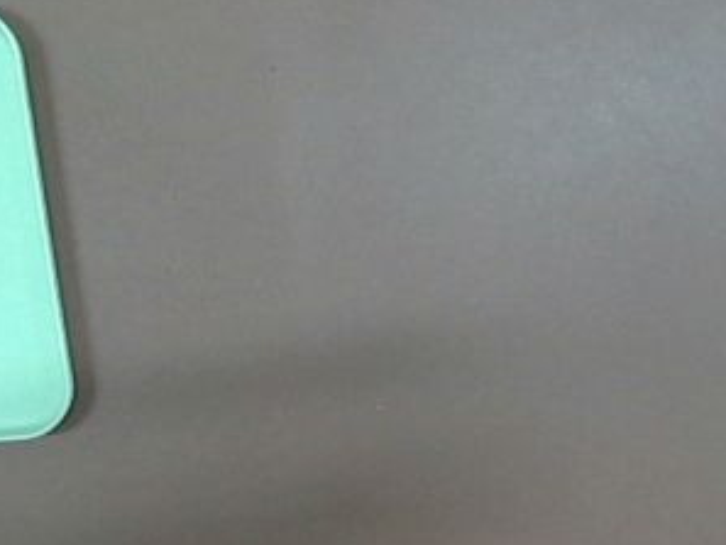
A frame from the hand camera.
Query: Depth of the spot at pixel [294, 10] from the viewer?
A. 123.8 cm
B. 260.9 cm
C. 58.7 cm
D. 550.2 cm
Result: C
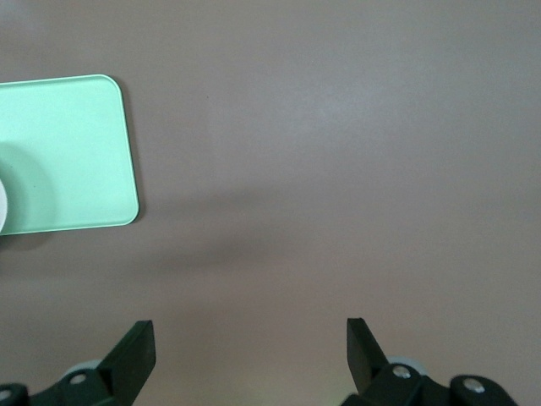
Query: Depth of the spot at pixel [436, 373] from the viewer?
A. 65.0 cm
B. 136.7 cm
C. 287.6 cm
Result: A
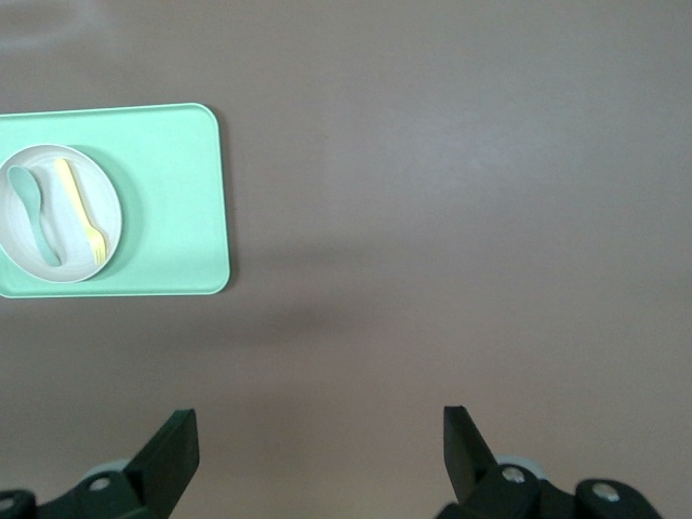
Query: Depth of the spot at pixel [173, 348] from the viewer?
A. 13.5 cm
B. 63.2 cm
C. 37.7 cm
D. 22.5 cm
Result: B
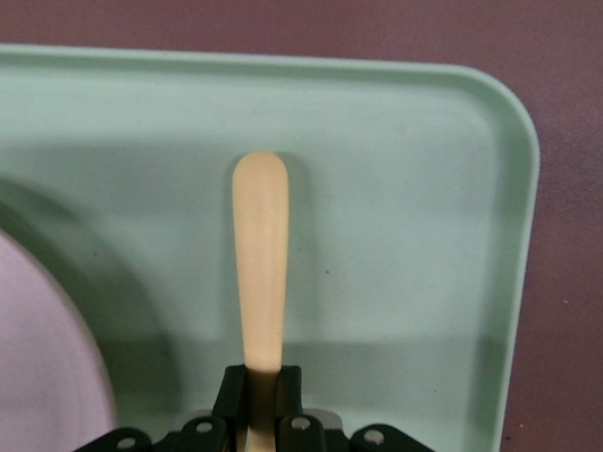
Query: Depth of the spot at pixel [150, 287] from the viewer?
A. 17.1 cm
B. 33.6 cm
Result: A
